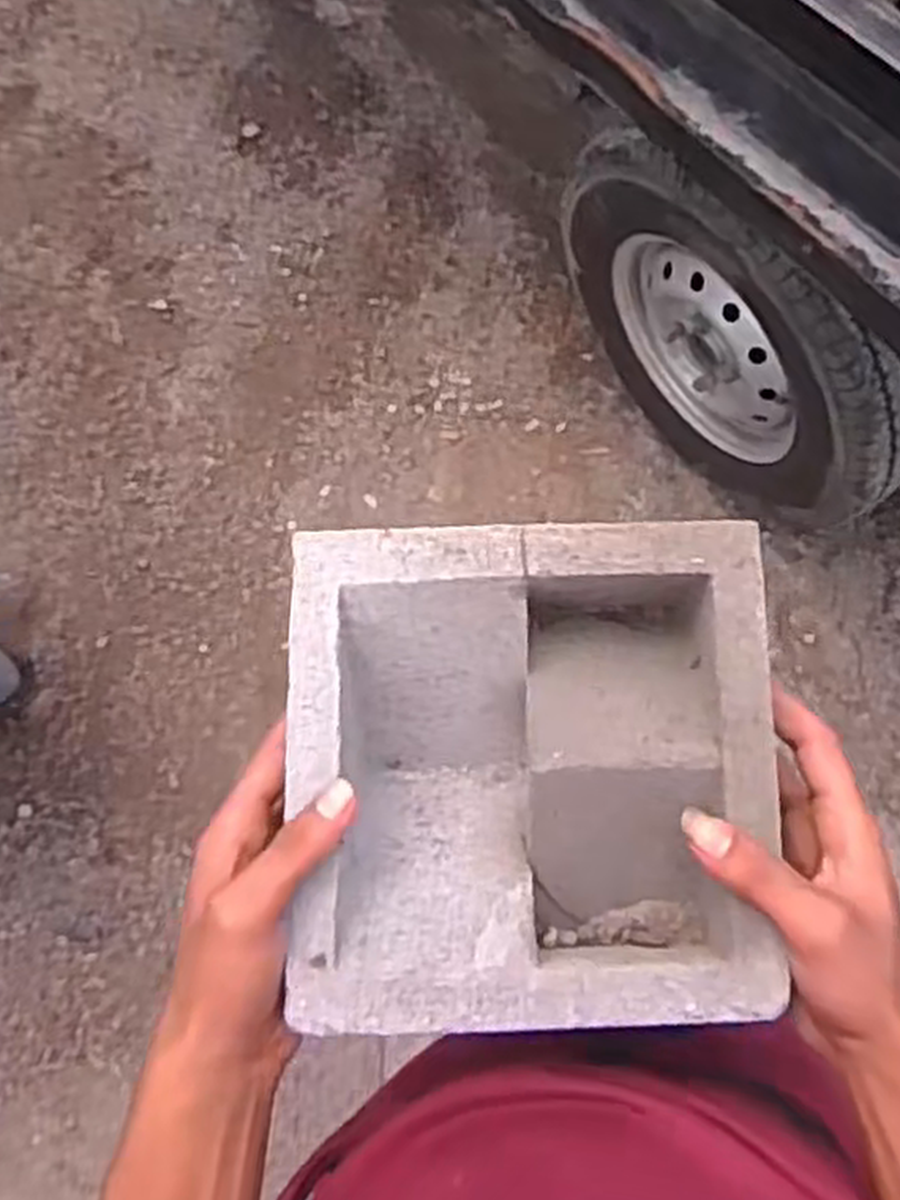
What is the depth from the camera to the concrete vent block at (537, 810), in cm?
46.3
